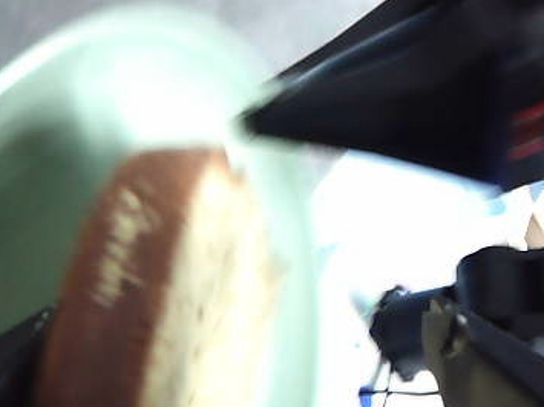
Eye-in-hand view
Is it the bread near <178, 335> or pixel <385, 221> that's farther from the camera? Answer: Pixel <385, 221>.
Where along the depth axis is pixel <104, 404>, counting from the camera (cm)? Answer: 9.2 centimeters.
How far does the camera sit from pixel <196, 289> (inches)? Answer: 4.0 inches.
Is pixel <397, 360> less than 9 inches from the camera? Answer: No.
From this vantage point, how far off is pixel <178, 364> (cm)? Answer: 10.0 centimeters.
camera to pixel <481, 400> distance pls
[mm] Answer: 110 millimeters.
